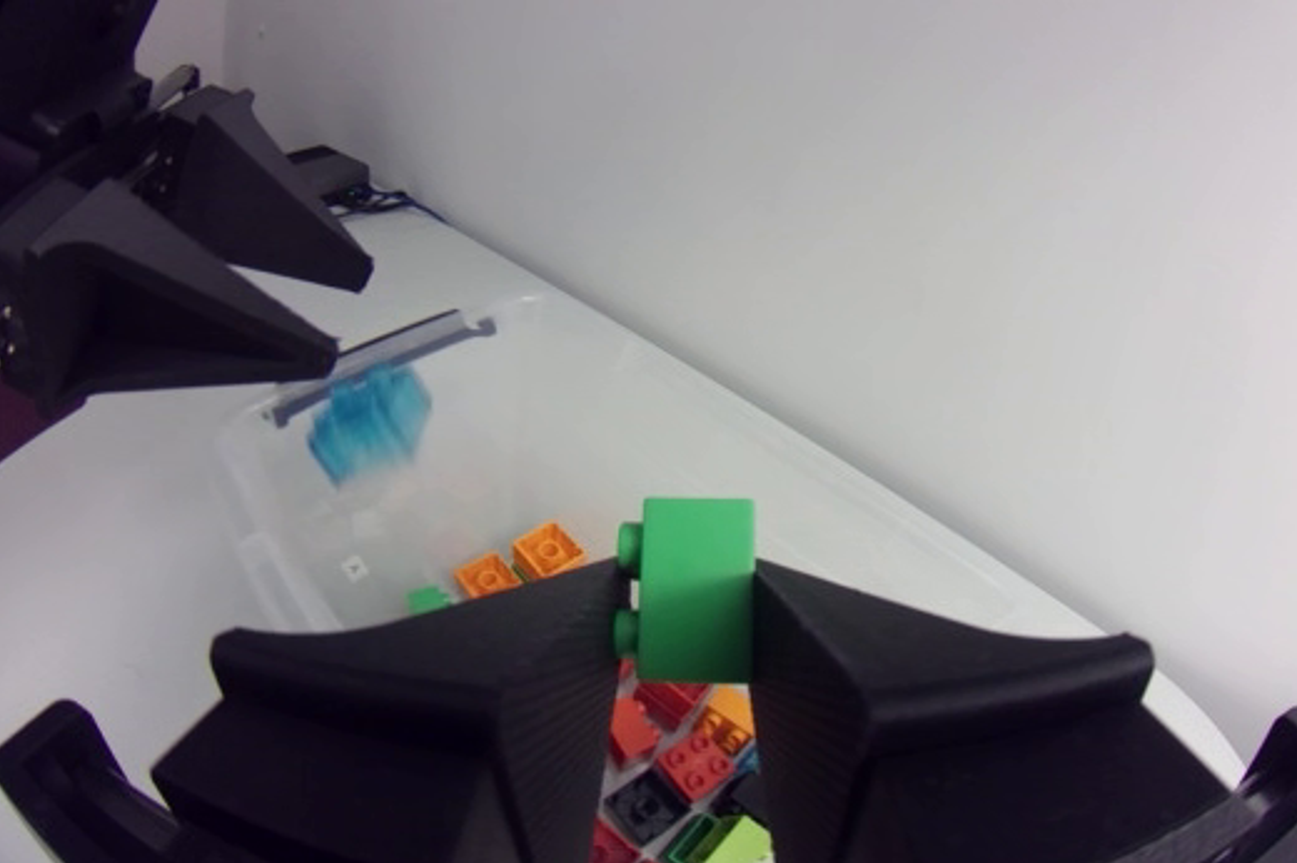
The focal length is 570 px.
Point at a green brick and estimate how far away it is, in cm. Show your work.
Location: (694, 542)
Edges: (681, 681), (685, 496)
Apparent size = sqrt((685 - 681)^2 + (681 - 496)^2) = 185 px
Actual size: about 3.1 cm
Distance from the camera = focal length * actual size / apparent size = 570 * 3.1 / 185 = 9.6 cm
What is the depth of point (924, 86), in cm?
33.8
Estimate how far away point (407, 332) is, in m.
0.240
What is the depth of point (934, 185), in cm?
37.1
